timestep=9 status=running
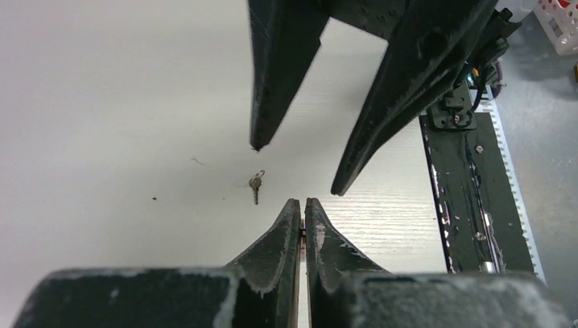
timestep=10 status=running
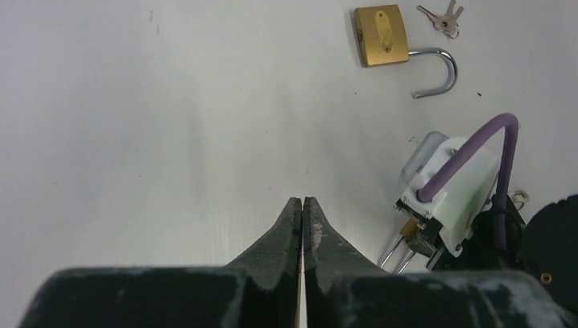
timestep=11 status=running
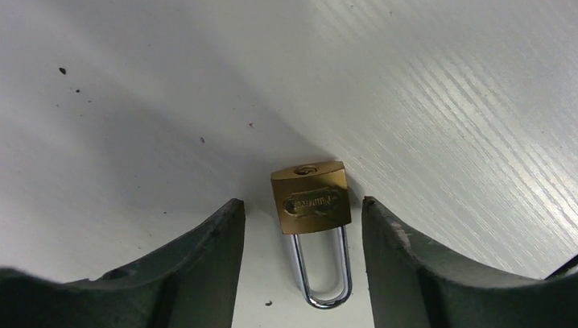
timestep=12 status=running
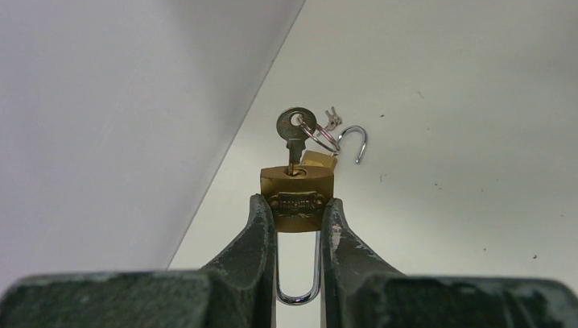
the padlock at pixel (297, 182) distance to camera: 13.7 centimetres.
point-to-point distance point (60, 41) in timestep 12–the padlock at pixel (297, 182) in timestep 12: 61.9 centimetres.
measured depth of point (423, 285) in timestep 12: 3.2 centimetres.
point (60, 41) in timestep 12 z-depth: 58.3 centimetres.
